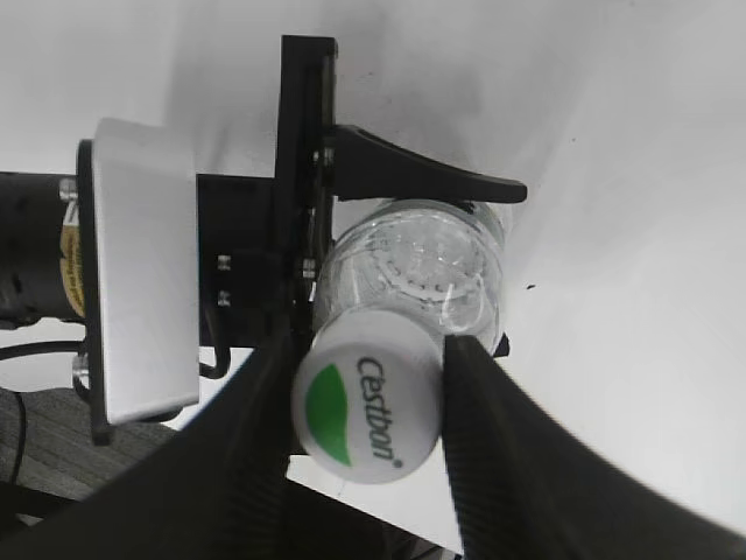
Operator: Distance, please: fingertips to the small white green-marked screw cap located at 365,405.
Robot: Around 1.6 cm.
